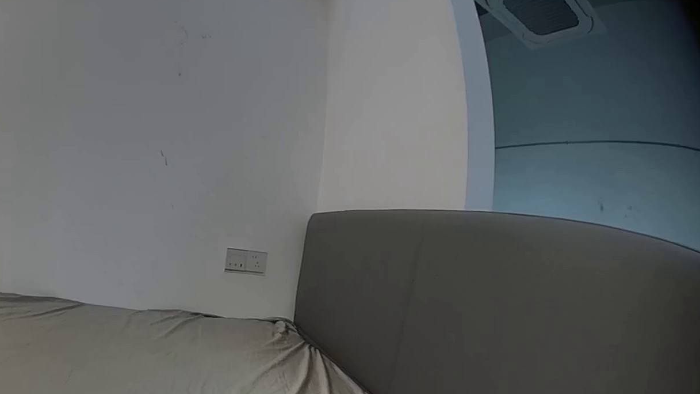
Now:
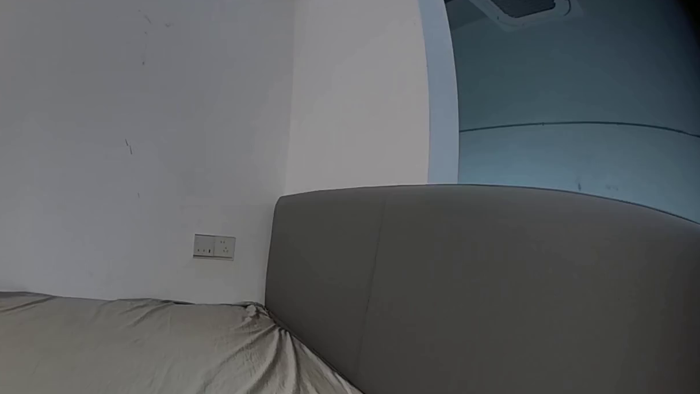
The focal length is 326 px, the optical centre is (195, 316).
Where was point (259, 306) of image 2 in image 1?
[288, 322]
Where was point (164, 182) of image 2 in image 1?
[199, 195]
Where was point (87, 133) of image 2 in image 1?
[122, 141]
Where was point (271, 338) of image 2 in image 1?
[301, 356]
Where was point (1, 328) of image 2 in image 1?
[31, 333]
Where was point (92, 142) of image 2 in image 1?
[128, 151]
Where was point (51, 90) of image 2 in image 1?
[87, 97]
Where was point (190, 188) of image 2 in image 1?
[224, 202]
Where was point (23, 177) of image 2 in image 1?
[56, 183]
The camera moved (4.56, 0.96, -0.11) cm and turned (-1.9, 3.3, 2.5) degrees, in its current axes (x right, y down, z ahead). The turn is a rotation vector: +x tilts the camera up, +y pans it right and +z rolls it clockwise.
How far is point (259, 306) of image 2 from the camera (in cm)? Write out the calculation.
Same point in image 1: (288, 322)
Lens distortion: small
Without the rotation = (288, 322) rotated by (1.9, -3.3, -2.5) degrees = (268, 308)
Disparity in x = 268 - 259 = 9 px, too small to triangulate
Depth ≈ 143.8 cm
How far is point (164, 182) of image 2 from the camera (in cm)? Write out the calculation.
Same point in image 1: (199, 195)
Lens distortion: too large to triangulate
Depth ≈ 126.8 cm
